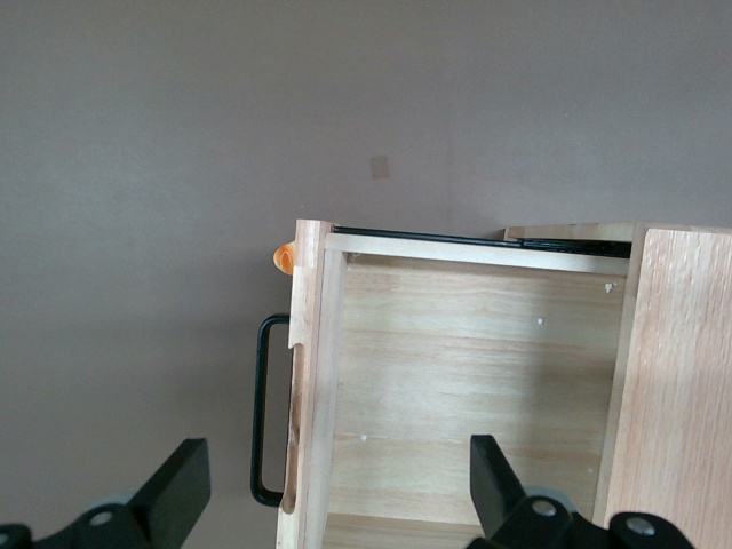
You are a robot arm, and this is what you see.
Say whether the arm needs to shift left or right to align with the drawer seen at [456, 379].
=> right
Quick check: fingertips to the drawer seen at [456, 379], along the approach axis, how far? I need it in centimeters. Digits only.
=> 23.9
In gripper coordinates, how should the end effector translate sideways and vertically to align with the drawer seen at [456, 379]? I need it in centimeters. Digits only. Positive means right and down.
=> (9.5, 8.0)
